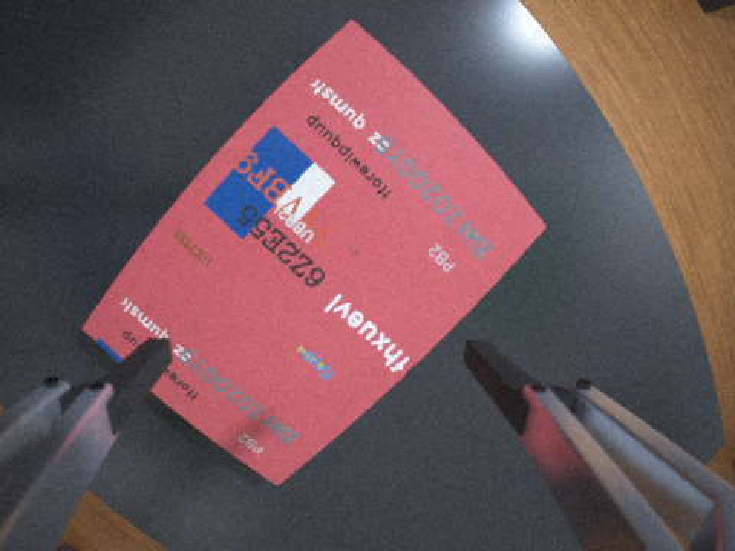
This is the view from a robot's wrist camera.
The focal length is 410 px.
The z-distance from the camera to the book near (317, 257) is 0.22 metres.
Given the spot at pixel (431, 227) and the spot at pixel (305, 508), the farther one from the lens is the spot at pixel (305, 508).
A straight line from the book near (317, 257) to the spot at pixel (604, 372) would be 0.25 metres long.
